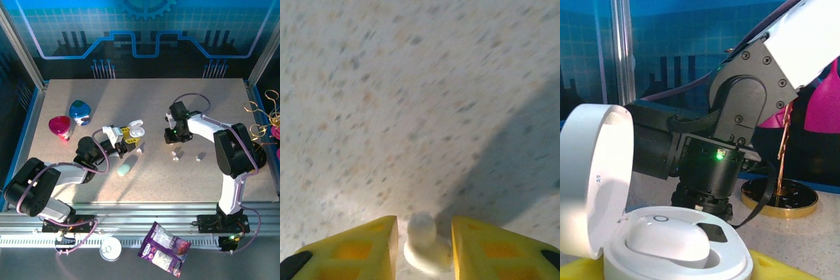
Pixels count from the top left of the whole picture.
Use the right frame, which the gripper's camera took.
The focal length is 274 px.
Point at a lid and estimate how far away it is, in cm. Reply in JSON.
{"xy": [585, 181], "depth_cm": 5.6}
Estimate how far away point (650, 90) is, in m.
0.811
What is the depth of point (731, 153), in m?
0.251
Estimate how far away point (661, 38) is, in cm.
74.2
